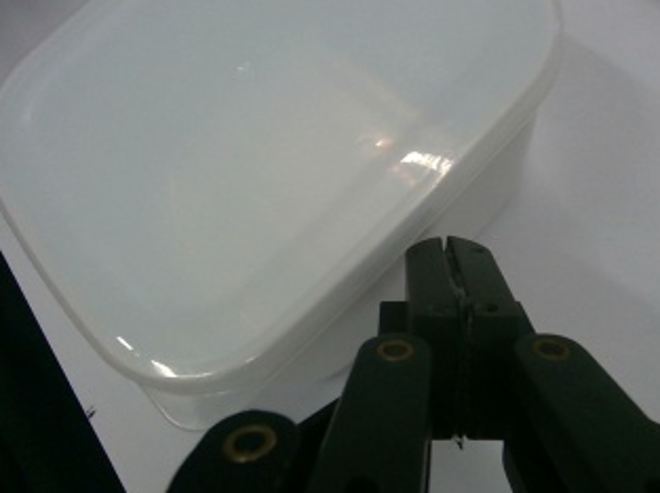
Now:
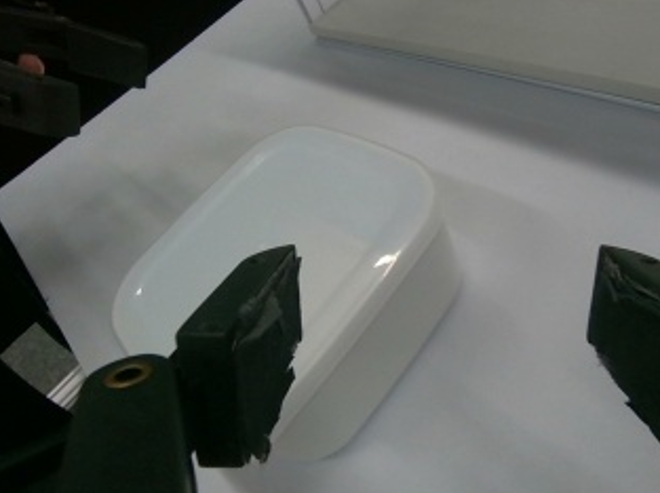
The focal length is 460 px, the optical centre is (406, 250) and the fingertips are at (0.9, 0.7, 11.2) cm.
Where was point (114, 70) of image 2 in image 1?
out of view
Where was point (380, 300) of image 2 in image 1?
[422, 223]
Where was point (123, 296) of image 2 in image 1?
out of view
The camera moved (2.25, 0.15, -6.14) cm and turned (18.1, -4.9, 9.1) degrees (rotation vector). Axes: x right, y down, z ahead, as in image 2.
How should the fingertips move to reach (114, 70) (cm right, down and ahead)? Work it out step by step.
In image 1: out of view, so can't triangulate
Estimated depth ≈ 25.0 cm
Right of the camera ≈ -16.0 cm
Down from the camera ≈ -9.9 cm
From the fingertips = (right, down, depth) - fingertips = (-16.0, -9.9, 25.0) - (0.9, 0.7, 11.2) = (-16.9, -10.6, 13.8) cm
Between the fingers? no
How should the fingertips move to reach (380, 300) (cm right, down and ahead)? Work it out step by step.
In image 1: (422, 223)
Lens distortion: small
Without the rotation = (422, 223) rotated by (-18.1, 4.9, -9.1) degrees = (470, 365)
Disparity in x = 470 - 380 = 90 px
Pixels from centre = 470 - 406 = 64 px
Depth = (focal length * move right - pixels from centre * move ahead) / disparity = (460 * 2.25 - 64 * (-6.14)) / 90 = (1035 - (-392.96)) / 90 = 1427.96 / 90 = 15.9 cm
Right of the camera = (x - centre x) * depth / focal length = (380 - 406) * 15.9 / 460 = -0.9 cm
Down from the camera = (y - centre y) * depth / focal length = (300 - 250) * 15.9 / 460 = 1.7 cm
From the fingertips = (right, down, depth) - fingertips = (-0.9, 1.7, 15.9) - (0.9, 0.7, 11.2) = (-1.8, 1.0, 4.7) cm
Between the fingers? no
